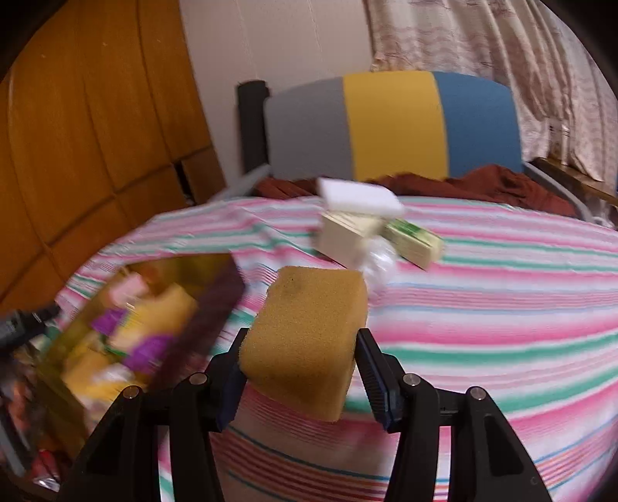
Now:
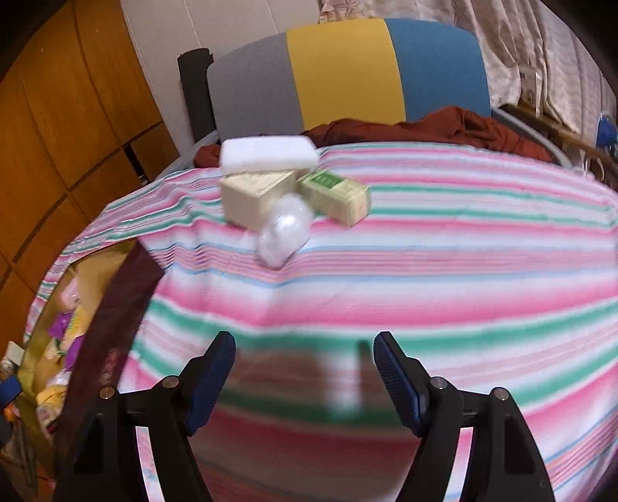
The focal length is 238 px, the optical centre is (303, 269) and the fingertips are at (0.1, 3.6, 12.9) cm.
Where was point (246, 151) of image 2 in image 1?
[343, 193]
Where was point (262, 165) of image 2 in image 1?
[358, 208]
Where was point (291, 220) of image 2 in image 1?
[386, 259]
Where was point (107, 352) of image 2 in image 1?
[185, 356]
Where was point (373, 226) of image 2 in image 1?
[443, 270]
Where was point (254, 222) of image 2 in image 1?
[346, 257]
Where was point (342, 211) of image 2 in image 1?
[422, 255]
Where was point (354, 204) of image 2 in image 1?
[432, 251]
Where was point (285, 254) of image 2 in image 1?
[380, 287]
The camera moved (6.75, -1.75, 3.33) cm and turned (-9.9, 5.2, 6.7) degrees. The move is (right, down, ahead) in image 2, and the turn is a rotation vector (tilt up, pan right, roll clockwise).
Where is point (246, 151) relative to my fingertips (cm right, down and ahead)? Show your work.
In image 1: (343, 193)
Lens distortion: too large to triangulate
Depth ≈ 21.3 cm
Right of the camera ≈ -5.7 cm
Down from the camera ≈ -11.8 cm
Offset = (right, down, depth) − fingertips = (-5.7, -11.8, 21.3) − (0.1, 3.6, 12.9) = (-5.8, -15.4, 8.4) cm
Between the fingers? no
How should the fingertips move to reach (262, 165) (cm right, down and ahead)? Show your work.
In image 1: (358, 208)
Lens distortion: too large to triangulate
Depth ≈ 21.1 cm
Right of the camera ≈ -4.0 cm
Down from the camera ≈ -10.1 cm
Offset = (right, down, depth) − fingertips = (-4.0, -10.1, 21.1) − (0.1, 3.6, 12.9) = (-4.1, -13.7, 8.2) cm
Between the fingers? no
